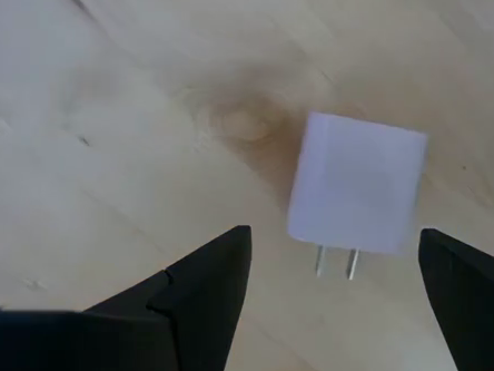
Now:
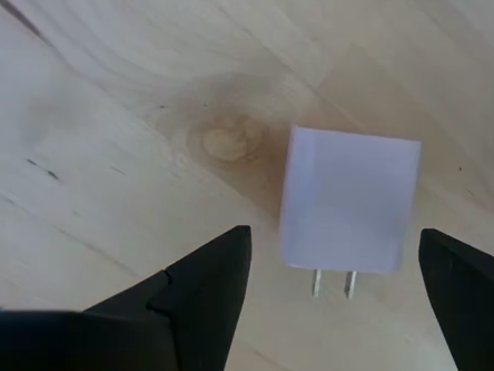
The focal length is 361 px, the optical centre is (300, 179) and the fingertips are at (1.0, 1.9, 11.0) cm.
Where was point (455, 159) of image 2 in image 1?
[459, 157]
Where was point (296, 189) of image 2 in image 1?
[308, 170]
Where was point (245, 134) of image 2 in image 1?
[265, 117]
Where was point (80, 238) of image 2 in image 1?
[105, 203]
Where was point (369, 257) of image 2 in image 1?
[372, 238]
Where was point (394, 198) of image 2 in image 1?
[399, 182]
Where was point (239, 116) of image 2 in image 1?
[261, 100]
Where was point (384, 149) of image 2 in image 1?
[392, 135]
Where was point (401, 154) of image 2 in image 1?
[408, 145]
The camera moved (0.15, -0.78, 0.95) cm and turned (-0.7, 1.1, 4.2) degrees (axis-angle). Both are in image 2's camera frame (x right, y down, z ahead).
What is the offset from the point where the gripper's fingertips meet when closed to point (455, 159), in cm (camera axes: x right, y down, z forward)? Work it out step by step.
Match in image 1: (459, 157)
Lens distortion: small
With the camera's turn undone = (459, 157) rotated by (0.7, -1.1, -4.2) degrees = (449, 142)
Shift in y = 142 − 159 = -17 px
Pixels from centre = 142 − 179 = -37 px
Depth = (focal length × move down − pixels from centre × move ahead) ÷ shift = (361 × (-0.78) − (-37) × 0.95) ÷ (-17) = (-281.58 − (-35.15)) ÷ (-17) = -246.43 ÷ (-17) = 14.5 cm
Right of the camera = (x − centre x) × depth ÷ focal length = (455 − 300) × 14.5 ÷ 361 = 6.2 cm
Down from the camera = (y − centre y) × depth ÷ focal length = (159 − 179) × 14.5 ÷ 361 = -0.8 cm
Offset = (right, down, depth) − fingertips = (6.2, -0.8, 14.5) − (1.0, 1.9, 11.0) = (5.2, -2.7, 3.5) cm
Between the fingers? no
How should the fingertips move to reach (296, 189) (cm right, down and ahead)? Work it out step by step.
Match in image 1: (308, 170)
Lens distortion: small
With the camera's turn undone = (308, 170) rotated by (0.7, -1.1, -4.2) degrees = (300, 165)
Shift in y = 165 − 189 = -24 px
Pixels from centre = 165 − 179 = -14 px
Depth = (focal length × move down − pixels from centre × move ahead) ÷ shift = (361 × (-0.78) − (-14) × 0.95) ÷ (-24) = (-281.58 − (-13.3)) ÷ (-24) = -268.28 ÷ (-24) = 11.2 cm
Right of the camera = (x − centre x) × depth ÷ focal length = (296 − 300) × 11.2 ÷ 361 = -0.1 cm
Down from the camera = (y − centre y) × depth ÷ focal length = (189 − 179) × 11.2 ÷ 361 = 0.3 cm
Offset = (right, down, depth) − fingertips = (-0.1, 0.3, 11.2) − (1.0, 1.9, 11.0) = (-1.1, -1.6, 0.2) cm
Between the fingers? maybe
